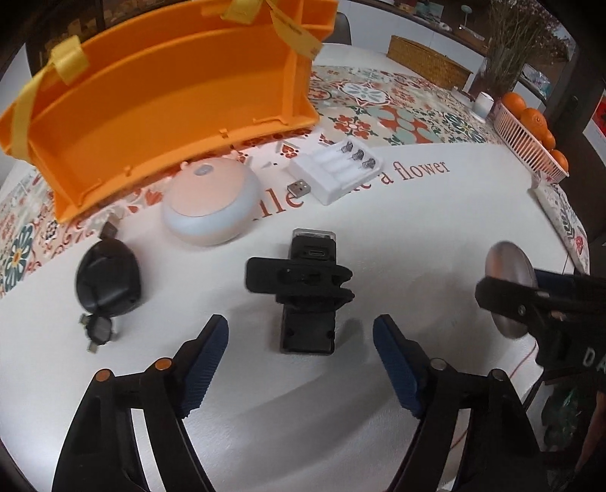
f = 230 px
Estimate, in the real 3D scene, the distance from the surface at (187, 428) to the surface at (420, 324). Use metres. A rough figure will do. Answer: 0.16 m.
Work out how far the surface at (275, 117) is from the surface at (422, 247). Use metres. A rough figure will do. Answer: 0.18 m.
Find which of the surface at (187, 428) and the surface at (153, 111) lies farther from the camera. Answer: The surface at (153, 111).
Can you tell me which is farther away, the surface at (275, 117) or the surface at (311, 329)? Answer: The surface at (275, 117).
